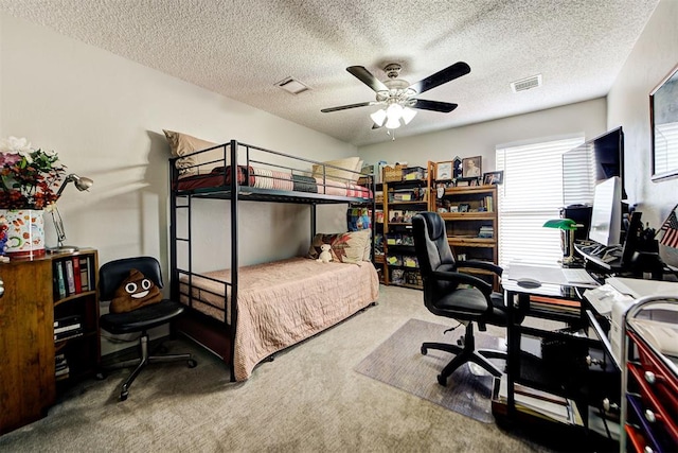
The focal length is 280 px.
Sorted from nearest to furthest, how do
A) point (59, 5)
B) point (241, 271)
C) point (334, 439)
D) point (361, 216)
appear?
point (334, 439), point (59, 5), point (241, 271), point (361, 216)

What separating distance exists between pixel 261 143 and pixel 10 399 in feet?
9.62

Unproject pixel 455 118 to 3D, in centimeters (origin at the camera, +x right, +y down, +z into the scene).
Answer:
(161, -150, 382)

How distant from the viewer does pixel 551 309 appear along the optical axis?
139 centimetres

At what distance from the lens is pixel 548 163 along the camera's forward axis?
3582 millimetres

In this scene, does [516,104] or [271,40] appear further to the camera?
[516,104]

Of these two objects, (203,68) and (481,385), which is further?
(203,68)

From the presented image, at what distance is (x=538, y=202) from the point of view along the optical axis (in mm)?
3664

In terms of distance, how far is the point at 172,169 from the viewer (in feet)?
8.64

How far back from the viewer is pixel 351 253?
11.4 ft

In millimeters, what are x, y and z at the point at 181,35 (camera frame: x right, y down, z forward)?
(-1173, -1422, 2057)

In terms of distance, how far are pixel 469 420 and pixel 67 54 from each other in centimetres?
368

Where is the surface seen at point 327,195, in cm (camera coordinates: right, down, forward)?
(-12, -32, 286)

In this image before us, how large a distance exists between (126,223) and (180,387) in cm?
144

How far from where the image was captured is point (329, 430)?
4.93 feet

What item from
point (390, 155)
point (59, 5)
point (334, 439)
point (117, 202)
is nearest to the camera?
point (334, 439)

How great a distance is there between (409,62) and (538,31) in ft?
3.07

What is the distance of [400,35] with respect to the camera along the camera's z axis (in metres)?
2.06

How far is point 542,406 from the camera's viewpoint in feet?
4.80

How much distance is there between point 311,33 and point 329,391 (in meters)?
2.53

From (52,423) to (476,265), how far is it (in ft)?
9.99

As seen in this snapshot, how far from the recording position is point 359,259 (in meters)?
3.45

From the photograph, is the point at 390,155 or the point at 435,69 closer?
the point at 435,69
